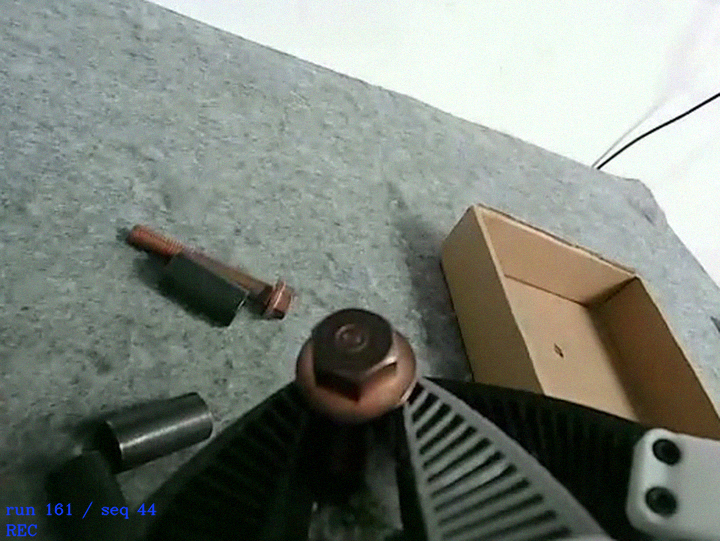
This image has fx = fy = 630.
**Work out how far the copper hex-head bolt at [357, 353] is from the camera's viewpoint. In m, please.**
0.113 meters.

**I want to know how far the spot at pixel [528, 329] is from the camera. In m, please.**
0.381 meters.

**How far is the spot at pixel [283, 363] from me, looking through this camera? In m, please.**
0.263 meters.

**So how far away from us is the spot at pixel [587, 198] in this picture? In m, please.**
0.578 meters.

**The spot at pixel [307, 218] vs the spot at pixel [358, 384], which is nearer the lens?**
The spot at pixel [358, 384].

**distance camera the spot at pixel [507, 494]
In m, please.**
0.089 meters.

